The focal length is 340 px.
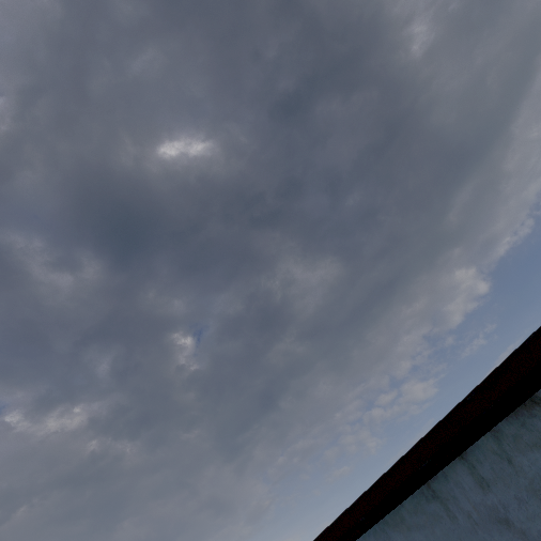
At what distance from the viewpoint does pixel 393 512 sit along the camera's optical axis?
9.84 ft

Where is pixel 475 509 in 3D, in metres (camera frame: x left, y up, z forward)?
(-1.60, -1.88, 2.41)

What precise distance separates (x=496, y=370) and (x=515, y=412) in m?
0.32

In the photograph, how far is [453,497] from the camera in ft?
8.38

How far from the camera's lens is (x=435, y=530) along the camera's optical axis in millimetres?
2642

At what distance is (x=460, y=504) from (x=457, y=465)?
30 centimetres

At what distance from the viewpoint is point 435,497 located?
2682 millimetres

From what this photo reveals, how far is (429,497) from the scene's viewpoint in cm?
273

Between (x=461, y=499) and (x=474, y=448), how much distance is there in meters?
0.45

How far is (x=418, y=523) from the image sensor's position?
2780mm

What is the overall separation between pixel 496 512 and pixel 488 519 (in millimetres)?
98

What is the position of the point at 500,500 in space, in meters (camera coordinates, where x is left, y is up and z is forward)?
(-1.70, -1.71, 2.27)

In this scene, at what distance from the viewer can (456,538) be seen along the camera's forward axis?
2.50m

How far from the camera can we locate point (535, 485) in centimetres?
211

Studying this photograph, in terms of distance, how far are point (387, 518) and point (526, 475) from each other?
4.85ft

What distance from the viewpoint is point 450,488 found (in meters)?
2.59

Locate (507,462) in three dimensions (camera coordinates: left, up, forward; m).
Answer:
(-1.73, -1.42, 2.27)
